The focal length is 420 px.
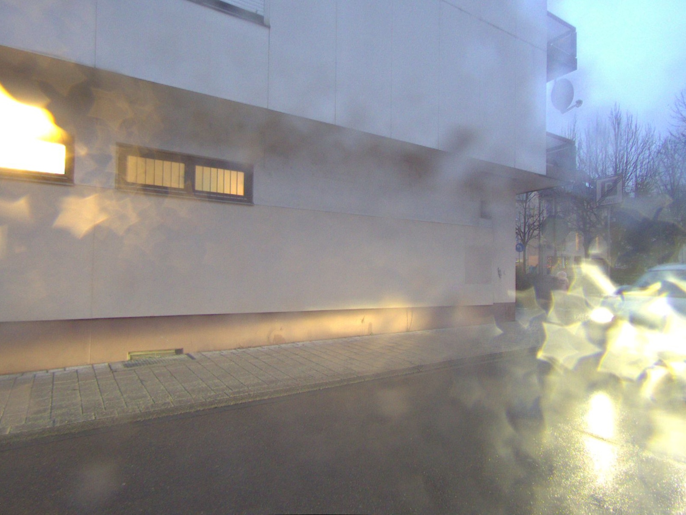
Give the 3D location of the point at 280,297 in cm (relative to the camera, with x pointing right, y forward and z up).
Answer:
(-115, 767, -70)

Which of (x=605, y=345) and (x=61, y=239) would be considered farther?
(x=605, y=345)

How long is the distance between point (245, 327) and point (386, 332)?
308 cm

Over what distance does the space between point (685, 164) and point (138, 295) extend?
2882cm

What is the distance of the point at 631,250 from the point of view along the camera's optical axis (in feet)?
103

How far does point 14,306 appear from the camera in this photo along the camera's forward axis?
542 cm

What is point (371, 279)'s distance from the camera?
8874mm

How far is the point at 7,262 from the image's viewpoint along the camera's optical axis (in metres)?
5.41

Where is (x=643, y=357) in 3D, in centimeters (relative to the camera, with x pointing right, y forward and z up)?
(449, 656, -145)

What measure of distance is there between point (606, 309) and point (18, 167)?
29.4 feet

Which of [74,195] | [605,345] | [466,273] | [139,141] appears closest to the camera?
[74,195]

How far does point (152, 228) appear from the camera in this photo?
6.42m

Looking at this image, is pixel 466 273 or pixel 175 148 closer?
pixel 175 148

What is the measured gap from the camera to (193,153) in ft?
22.5

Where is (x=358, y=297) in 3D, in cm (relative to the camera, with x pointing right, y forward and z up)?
(31, 870, -78)

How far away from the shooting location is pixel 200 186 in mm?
6923

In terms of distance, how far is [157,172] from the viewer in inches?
259

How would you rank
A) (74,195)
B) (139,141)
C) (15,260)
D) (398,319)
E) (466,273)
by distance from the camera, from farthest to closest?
1. (466,273)
2. (398,319)
3. (139,141)
4. (74,195)
5. (15,260)

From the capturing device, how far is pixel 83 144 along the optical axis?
19.5 ft

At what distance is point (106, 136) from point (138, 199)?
0.97 m

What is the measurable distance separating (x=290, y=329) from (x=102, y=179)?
389 cm

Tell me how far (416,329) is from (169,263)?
211 inches

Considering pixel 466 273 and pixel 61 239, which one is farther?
pixel 466 273
